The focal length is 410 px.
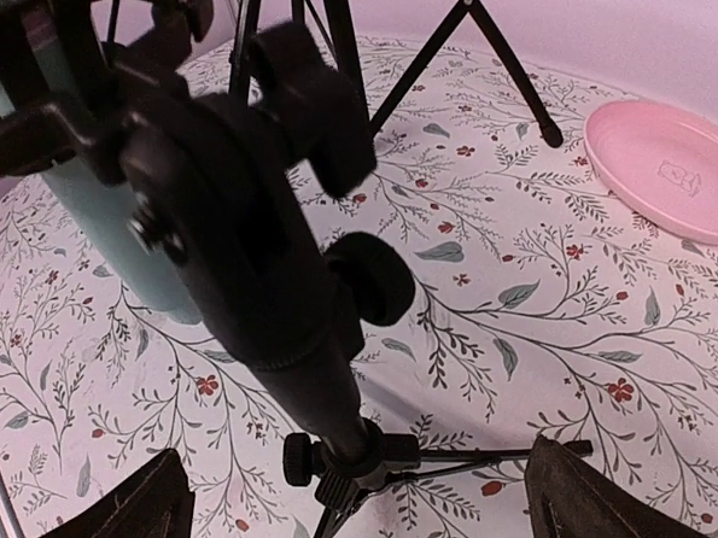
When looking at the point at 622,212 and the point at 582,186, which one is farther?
the point at 582,186

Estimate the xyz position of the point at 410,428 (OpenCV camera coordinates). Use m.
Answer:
(0.028, 0.086, 0.208)

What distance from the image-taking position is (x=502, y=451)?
0.620ft

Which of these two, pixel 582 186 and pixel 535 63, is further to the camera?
pixel 535 63

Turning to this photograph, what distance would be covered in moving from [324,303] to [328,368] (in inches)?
0.70

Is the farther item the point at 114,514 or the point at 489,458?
the point at 489,458

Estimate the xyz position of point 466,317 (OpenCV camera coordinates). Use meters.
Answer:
(0.066, 0.030, 0.246)

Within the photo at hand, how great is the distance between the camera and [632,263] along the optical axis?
24.8 centimetres

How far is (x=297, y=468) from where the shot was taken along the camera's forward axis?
5.41 inches

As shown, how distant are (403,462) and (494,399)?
0.097 meters

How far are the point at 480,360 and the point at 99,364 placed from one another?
0.269 metres

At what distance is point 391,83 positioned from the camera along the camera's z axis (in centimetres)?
46.3

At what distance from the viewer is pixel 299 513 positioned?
0.185 m

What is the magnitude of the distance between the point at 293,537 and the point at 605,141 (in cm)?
39.1

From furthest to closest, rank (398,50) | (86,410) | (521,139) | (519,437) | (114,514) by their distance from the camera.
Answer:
(398,50)
(521,139)
(86,410)
(519,437)
(114,514)

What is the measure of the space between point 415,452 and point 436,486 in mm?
69

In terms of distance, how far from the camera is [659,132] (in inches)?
12.65

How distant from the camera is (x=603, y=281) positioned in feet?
0.799

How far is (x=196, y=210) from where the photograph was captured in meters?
0.042

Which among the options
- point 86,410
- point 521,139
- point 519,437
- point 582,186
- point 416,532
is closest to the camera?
point 416,532

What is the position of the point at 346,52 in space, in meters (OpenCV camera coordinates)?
(-0.009, -0.170, 0.292)

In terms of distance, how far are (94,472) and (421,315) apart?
9.44 inches

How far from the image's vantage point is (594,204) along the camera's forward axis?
0.290 metres
